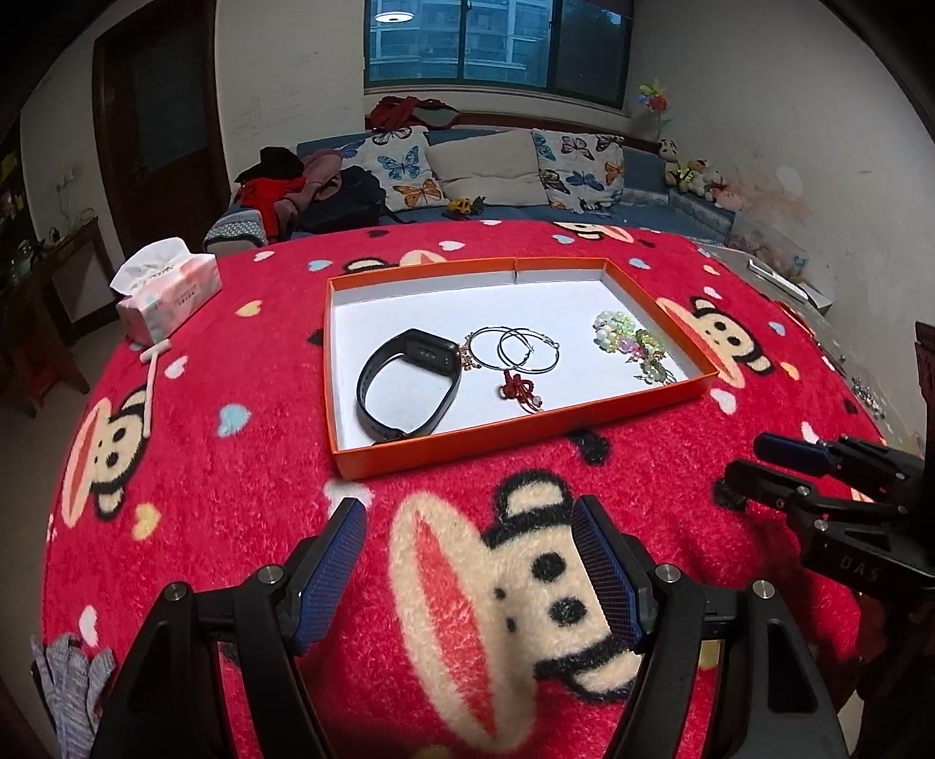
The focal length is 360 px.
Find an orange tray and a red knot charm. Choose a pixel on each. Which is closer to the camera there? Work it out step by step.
Orange tray: at (526, 435), depth ≈ 21.9 cm
Red knot charm: at (520, 393), depth ≈ 25.4 cm
Compare the depths: 21.9 < 25.4
Answer: orange tray
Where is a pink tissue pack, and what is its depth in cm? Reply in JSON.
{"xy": [170, 289], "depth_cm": 27.2}
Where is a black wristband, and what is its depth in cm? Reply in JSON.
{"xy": [407, 383], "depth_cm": 25.4}
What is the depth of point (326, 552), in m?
0.09
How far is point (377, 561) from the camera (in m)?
0.17
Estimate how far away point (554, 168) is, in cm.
155.5
